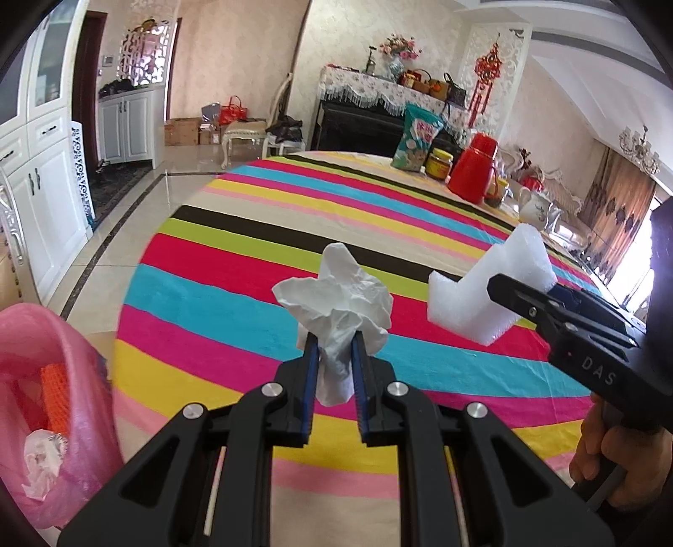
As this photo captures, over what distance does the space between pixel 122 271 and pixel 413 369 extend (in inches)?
63.66

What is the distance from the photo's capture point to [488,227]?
24.23 inches

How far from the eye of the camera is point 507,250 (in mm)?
148

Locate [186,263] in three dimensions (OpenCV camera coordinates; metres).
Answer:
(-0.185, -0.017, 0.286)

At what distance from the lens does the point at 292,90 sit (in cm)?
205.3

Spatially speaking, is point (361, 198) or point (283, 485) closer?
point (283, 485)

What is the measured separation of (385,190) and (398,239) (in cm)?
22.9

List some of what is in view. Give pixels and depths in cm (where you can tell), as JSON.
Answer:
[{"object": "round table", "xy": [236, 269], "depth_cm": 29.7}, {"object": "crumpled white tissue", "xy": [337, 299], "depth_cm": 11.7}, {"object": "foam block", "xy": [484, 290], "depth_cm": 15.8}, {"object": "pink trash bag", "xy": [55, 404]}]

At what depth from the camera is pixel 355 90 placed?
6.157ft

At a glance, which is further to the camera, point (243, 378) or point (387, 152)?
point (387, 152)

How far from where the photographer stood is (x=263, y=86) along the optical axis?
291.7 centimetres

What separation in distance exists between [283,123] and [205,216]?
7.052 ft

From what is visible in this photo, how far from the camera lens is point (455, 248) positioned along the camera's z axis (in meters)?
0.469

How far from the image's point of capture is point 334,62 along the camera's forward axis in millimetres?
1890

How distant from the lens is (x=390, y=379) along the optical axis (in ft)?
0.274

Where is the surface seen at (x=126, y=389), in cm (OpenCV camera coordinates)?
(-18.1, 9.8, 15.5)

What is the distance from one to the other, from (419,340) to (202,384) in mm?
228

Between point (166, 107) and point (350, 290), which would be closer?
point (350, 290)
